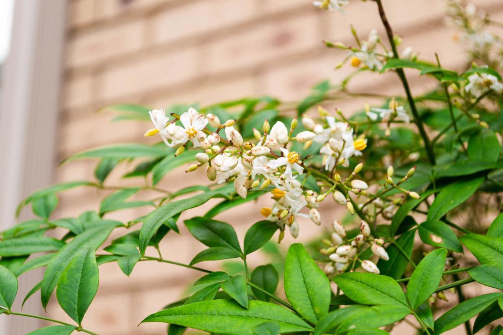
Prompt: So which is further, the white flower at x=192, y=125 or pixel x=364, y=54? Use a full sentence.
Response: Ranking the white flower at x=192, y=125 and pixel x=364, y=54 by depth, the farther comes out as pixel x=364, y=54.

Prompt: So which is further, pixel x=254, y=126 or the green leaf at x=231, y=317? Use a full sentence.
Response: Ranking pixel x=254, y=126 and the green leaf at x=231, y=317 by depth, the farther comes out as pixel x=254, y=126.

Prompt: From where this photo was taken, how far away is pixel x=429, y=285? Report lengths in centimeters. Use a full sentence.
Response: The distance between the lens and pixel x=429, y=285 is 24.9 cm.

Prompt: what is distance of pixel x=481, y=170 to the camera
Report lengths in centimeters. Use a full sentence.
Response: Pixel x=481, y=170 sits 29.8 cm from the camera.

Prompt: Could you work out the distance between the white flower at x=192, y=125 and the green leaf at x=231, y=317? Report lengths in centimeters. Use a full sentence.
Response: The distance separating the white flower at x=192, y=125 and the green leaf at x=231, y=317 is roughly 7.5 cm.

